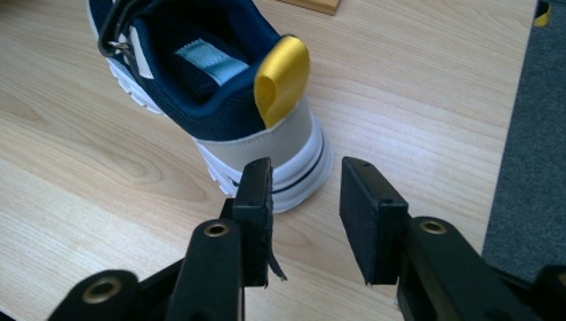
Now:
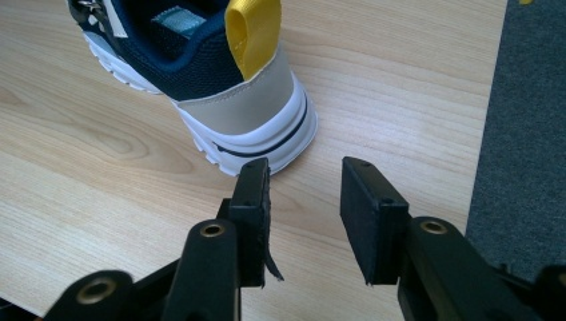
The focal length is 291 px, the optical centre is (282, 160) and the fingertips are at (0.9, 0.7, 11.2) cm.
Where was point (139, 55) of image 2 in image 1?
[163, 96]
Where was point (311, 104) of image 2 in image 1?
[327, 142]
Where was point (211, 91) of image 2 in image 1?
[233, 136]
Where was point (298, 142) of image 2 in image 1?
[313, 180]
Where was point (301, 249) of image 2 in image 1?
[309, 287]
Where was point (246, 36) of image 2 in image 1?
[273, 95]
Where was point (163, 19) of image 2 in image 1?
[186, 53]
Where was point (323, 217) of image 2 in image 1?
[333, 255]
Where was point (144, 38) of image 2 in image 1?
[169, 78]
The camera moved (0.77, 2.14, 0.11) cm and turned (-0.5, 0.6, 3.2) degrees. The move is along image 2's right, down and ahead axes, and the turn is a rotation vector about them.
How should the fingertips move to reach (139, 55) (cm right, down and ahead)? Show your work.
In image 1: (163, 96)
Lens distortion: small
Without the rotation = (163, 96) rotated by (0.5, -0.6, -3.2) degrees = (156, 100)
Shift in y = 100 - 55 = 45 px
Pixels from centre = 100 - 160 = -60 px
Depth = (focal length * move down - pixels from centre * move ahead) / shift = (291 * 2.14 - (-60) * 0.11) / 45 = (622.74 - (-6.6)) / 45 = 629.34 / 45 = 14.0 cm
Right of the camera = (x - centre x) * depth / focal length = (139 - 282) * 14.0 / 291 = -6.9 cm
Down from the camera = (y - centre y) * depth / focal length = (55 - 160) * 14.0 / 291 = -5.1 cm
Offset = (right, down, depth) - fingertips = (-6.9, -5.1, 14.0) - (0.9, 0.7, 11.2) = (-7.8, -5.8, 2.8) cm
Between the fingers? no
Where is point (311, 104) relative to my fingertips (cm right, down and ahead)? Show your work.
In image 1: (327, 142)
Lens distortion: small
Without the rotation = (327, 142) rotated by (0.5, -0.6, -3.2) degrees = (323, 137)
Shift in y = 137 - 104 = 33 px
Pixels from centre = 137 - 160 = -23 px
Depth = (focal length * move down - pixels from centre * move ahead) / shift = (291 * 2.14 - (-23) * 0.11) / 33 = (622.74 - (-2.53)) / 33 = 625.27 / 33 = 18.9 cm
Right of the camera = (x - centre x) * depth / focal length = (311 - 282) * 18.9 / 291 = 1.9 cm
Down from the camera = (y - centre y) * depth / focal length = (104 - 160) * 18.9 / 291 = -3.6 cm
Offset = (right, down, depth) - fingertips = (1.9, -3.6, 18.9) - (0.9, 0.7, 11.2) = (1.0, -4.3, 7.7) cm
Between the fingers? no
